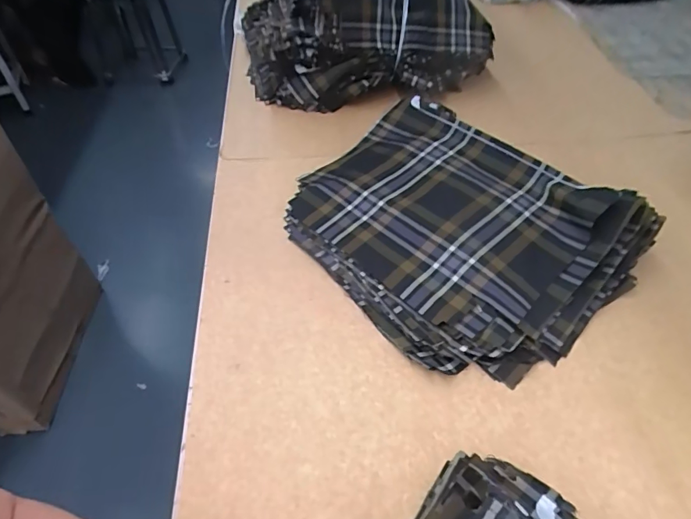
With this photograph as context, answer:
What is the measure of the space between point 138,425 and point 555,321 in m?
1.131

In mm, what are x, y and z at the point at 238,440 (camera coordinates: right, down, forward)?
(-94, 158, 394)

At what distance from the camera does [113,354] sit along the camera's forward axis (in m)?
1.284

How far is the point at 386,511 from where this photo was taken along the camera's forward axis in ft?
1.184

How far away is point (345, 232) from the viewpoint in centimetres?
55.8

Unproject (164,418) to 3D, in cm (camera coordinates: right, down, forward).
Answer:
(-48.7, 42.7, 121.0)

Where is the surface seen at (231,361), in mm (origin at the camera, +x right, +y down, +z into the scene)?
(-111, 99, 441)

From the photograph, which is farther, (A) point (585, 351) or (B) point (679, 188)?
(B) point (679, 188)

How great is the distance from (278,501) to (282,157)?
465mm

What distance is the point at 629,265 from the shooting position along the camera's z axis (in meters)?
0.506

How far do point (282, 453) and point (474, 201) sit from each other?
363mm

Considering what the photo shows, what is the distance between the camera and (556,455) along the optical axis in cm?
39.5

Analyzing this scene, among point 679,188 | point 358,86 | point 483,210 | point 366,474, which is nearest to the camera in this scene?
point 366,474

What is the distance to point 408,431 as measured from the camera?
0.406m

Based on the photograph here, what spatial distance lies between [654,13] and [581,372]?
996 mm

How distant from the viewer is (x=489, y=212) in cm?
54.7

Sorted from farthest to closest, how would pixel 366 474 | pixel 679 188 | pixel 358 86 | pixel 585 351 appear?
pixel 358 86
pixel 679 188
pixel 585 351
pixel 366 474

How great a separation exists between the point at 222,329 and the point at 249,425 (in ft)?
0.355

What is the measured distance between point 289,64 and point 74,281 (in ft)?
3.039

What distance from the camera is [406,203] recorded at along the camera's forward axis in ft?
1.863

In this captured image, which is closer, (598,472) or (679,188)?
(598,472)

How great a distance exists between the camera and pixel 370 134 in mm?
690

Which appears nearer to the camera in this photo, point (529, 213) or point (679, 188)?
point (529, 213)
